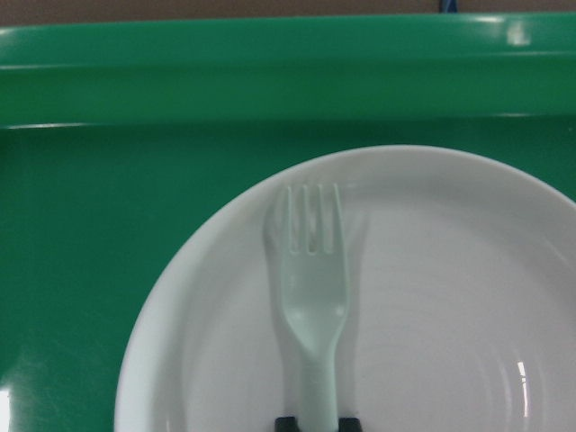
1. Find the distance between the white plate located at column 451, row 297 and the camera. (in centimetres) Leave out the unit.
14.7
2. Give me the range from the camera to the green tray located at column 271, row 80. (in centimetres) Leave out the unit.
13.6
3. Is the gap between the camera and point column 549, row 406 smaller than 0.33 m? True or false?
True
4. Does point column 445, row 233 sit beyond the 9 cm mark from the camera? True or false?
True
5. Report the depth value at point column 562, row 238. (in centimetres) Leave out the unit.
13.9
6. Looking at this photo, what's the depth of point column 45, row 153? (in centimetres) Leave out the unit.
16.0
